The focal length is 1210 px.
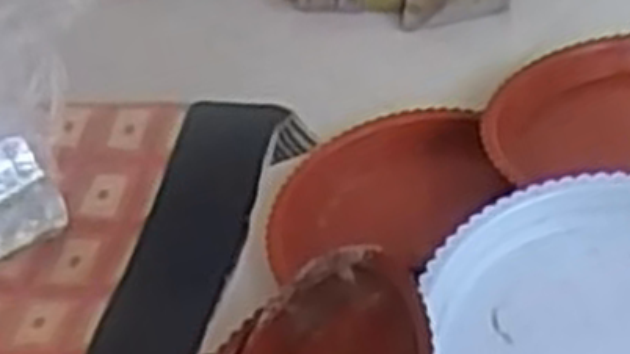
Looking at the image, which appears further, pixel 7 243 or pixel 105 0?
pixel 105 0

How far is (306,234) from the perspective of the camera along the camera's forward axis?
3.563 feet

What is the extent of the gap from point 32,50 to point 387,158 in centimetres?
40.0

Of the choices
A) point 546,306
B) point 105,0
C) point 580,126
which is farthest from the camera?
point 105,0

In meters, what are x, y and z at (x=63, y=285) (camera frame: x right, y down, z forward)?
(-0.136, 0.060, 0.681)

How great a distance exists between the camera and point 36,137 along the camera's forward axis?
2.431 ft

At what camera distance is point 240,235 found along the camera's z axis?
0.70 metres

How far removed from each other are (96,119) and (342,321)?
0.21 m

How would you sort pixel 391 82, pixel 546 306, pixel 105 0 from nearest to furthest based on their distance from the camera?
pixel 546 306 → pixel 391 82 → pixel 105 0

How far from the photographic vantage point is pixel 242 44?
127.0 centimetres

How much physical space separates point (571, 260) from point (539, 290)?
3.5 cm

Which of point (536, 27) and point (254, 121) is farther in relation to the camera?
point (536, 27)

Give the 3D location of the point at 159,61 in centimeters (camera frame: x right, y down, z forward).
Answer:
(-15.7, -11.7, 128.5)

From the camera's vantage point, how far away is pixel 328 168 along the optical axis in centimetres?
108.2

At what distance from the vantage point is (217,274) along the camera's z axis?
26.62 inches

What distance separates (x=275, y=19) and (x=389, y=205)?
291 mm

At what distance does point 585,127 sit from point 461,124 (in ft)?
0.36

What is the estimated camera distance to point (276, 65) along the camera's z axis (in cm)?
125.0

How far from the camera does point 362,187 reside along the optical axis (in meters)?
1.08

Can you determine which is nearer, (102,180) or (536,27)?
(102,180)

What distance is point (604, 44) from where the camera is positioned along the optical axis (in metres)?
1.10

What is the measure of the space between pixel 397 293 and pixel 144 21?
616 mm

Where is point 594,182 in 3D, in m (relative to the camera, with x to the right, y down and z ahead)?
(0.200, 0.003, 0.857)
